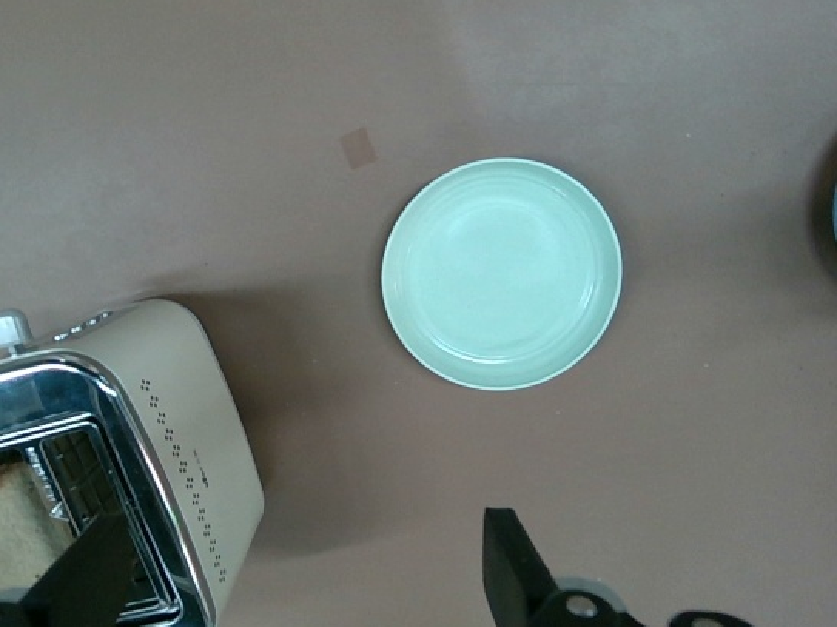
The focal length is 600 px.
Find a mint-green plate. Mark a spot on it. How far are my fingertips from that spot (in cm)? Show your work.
Where the fingertips would meet: at (311, 523), depth: about 16.4 cm
Mint-green plate: at (503, 264), depth: about 51.5 cm
Forward = object depth - fingertip depth = 51.5 - 16.4 = 35.1 cm
Right of the fingertips: about 14.4 cm
Down from the fingertips: about -9.1 cm
Total distance = sqrt(forward^2 + right^2 + down^2) = sqrt(35.1^2 + 14.4^2 + (-9.1)^2) = 39.0 cm
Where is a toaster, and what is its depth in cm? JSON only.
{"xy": [116, 405], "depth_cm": 38.4}
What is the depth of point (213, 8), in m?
0.50
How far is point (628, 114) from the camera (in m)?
0.49
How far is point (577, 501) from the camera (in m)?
0.57
